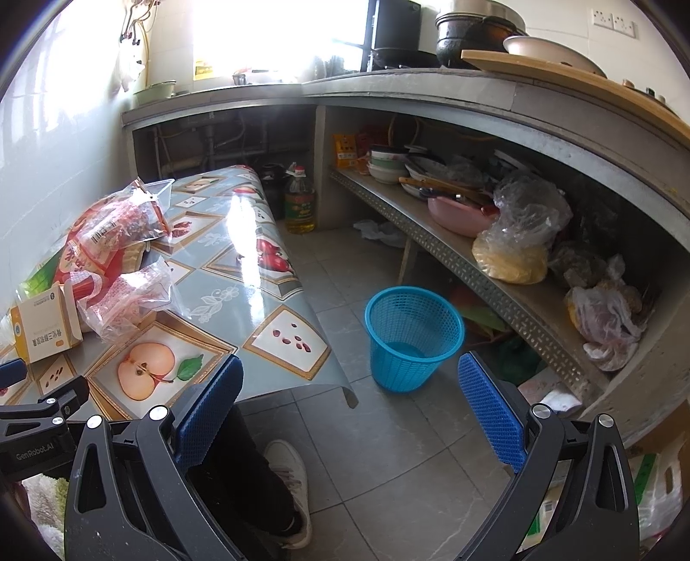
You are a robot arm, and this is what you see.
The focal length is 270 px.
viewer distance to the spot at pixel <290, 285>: 12 inches
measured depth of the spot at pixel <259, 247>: 14 inches
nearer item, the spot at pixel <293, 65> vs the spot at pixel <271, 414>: The spot at pixel <271, 414>
